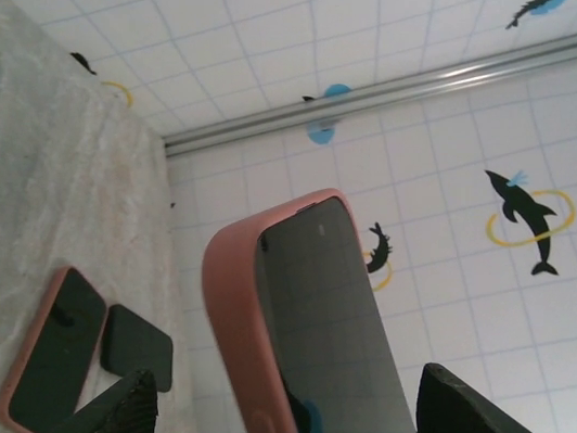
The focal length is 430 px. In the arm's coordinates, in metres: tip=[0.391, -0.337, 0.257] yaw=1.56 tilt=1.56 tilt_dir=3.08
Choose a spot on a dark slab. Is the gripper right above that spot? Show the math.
Dark slab: at (137, 346)
Going straight down, the gripper lands at: (287, 388)
Offset right in the image ≈ 0.226 m (measured parallel to the ground, though from here the point appears left of the landing spot)
Offset up in the image ≈ 0.293 m
Image right, in the arm's axes = (cos(yaw), sin(yaw)) = (cos(1.56), sin(1.56)) = (0.011, 1.000)
Image up, in the arm's axes = (-sin(yaw), cos(yaw)) = (-1.000, 0.011)
Move = offset right × image right + offset up × image up = 0.226 × (0.011, 1.000) + 0.293 × (-1.000, 0.011) = (-0.291, 0.229) m
New position = tip + move = (0.391, -0.337) + (-0.291, 0.229) = (0.100, -0.108) m
Length of the move = √((-0.291)² + 0.229²) = 0.370 m
Lined up (within 0.02 m)? 0.370 ≥ 0.02, so no
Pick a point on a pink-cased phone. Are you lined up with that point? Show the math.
Pink-cased phone: at (50, 353)
Going straight down, the gripper lands at: (287, 388)
Offset right in the image ≈ 0.128 m (measured parallel to the ground, though from here the point appears left of the landing spot)
Offset up in the image ≈ 0.189 m
Image right, in the arm's axes = (cos(yaw), sin(yaw)) = (cos(1.56), sin(1.56)) = (0.011, 1.000)
Image up, in the arm's axes = (-sin(yaw), cos(yaw)) = (-1.000, 0.011)
Move = offset right × image right + offset up × image up = 0.128 × (0.011, 1.000) + 0.189 × (-1.000, 0.011) = (-0.188, 0.130) m
New position = tip + move = (0.391, -0.337) + (-0.188, 0.130) = (0.203, -0.207) m
Length of the move = √((-0.188)² + 0.130²) = 0.229 m
Lined up (within 0.02 m)? 0.229 ≥ 0.02, so no
